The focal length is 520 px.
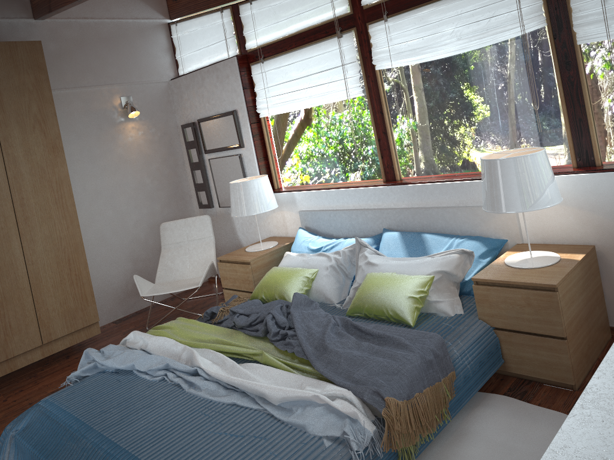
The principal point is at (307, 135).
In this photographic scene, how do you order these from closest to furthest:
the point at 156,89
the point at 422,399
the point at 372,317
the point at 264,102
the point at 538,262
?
the point at 422,399, the point at 538,262, the point at 372,317, the point at 264,102, the point at 156,89

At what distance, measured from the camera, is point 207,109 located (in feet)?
17.0

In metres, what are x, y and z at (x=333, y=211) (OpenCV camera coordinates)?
(0.21, 0.61, 4.16)

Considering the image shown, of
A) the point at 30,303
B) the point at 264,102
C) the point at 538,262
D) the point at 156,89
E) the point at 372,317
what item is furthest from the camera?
the point at 156,89

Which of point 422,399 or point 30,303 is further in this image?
point 30,303

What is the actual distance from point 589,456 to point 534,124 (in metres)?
2.56

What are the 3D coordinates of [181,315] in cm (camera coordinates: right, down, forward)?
(-111, 161, 464)

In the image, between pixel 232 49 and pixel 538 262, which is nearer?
pixel 538 262

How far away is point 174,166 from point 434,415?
3977 millimetres

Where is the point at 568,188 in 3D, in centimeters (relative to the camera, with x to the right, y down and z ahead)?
(146, 30, 293)

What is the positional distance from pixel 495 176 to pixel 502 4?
1106 millimetres

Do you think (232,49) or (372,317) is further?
(232,49)

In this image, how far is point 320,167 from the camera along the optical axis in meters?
4.43

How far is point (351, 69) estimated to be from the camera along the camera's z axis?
13.1 feet

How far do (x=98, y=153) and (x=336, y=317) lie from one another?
317cm

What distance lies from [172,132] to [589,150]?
3.99 meters

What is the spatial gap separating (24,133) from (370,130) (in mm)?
2633

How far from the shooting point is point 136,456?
2.08m

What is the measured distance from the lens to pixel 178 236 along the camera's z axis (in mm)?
4929

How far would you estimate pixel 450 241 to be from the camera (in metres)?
3.29

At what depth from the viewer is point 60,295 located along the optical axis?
4.02 m

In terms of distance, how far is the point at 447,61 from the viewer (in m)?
3.47

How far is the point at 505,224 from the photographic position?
3.18 meters
